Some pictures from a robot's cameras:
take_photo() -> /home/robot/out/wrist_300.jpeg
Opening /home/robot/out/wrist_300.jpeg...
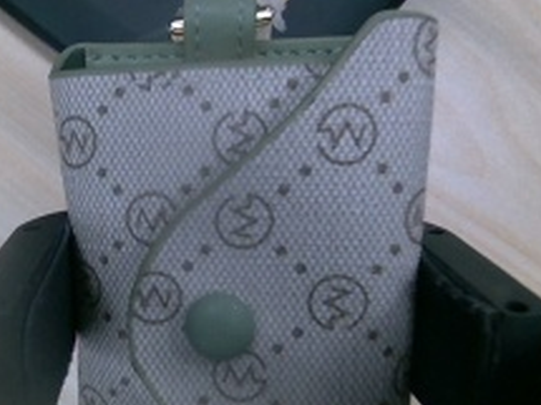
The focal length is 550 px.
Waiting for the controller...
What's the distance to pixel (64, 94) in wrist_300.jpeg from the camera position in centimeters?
About 7.3 cm
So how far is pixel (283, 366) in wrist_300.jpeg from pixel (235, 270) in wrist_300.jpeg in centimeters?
About 1.6 cm
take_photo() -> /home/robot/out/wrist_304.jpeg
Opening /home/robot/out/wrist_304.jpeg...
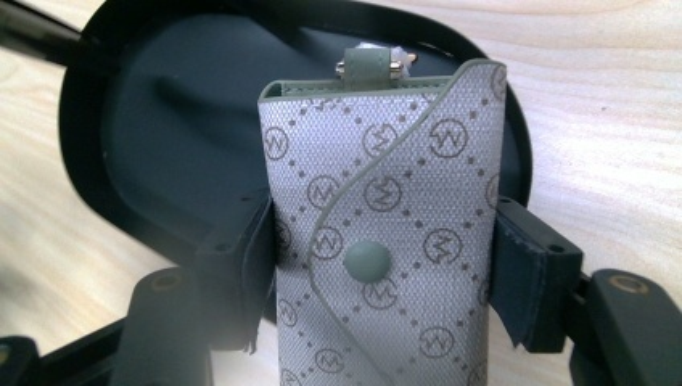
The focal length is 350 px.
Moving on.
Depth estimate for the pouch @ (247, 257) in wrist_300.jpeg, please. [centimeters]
About 7.5 cm
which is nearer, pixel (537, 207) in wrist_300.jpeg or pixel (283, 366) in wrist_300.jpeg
Pixel (283, 366) in wrist_300.jpeg
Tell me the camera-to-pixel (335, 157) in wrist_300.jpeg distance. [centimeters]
About 7.3 cm
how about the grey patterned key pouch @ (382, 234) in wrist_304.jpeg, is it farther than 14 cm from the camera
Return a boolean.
False
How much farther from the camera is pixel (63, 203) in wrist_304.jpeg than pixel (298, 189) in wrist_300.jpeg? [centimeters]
20.8 cm
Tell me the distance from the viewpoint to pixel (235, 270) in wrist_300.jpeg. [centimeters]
About 7.5 cm
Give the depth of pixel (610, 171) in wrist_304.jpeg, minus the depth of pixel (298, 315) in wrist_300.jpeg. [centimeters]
6.4 cm
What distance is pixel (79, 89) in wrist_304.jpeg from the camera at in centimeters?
About 24.6 cm
